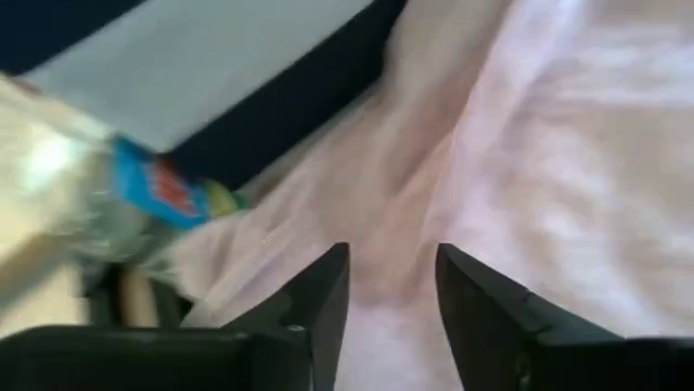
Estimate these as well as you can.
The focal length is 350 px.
What's the distance from my viewpoint to pixel 61,100? Use centimeters. Round it. Spell it out. Answer: thirteen centimetres
pixel 621,118 further than 50 centimetres from cam Answer: no
Length of the straight line joining pixel 310,278 and pixel 61,100? Use centimeters. Round it. Spell it out. Answer: twelve centimetres
